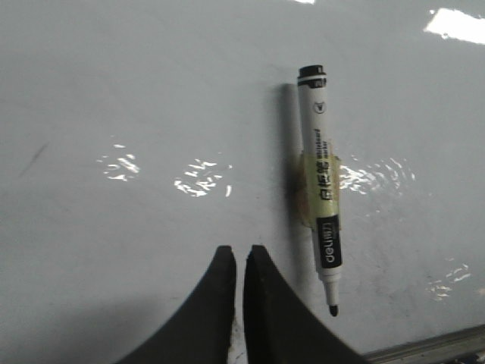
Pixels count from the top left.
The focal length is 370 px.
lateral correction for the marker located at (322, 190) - 0.043 m to the right
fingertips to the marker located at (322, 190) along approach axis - 0.081 m
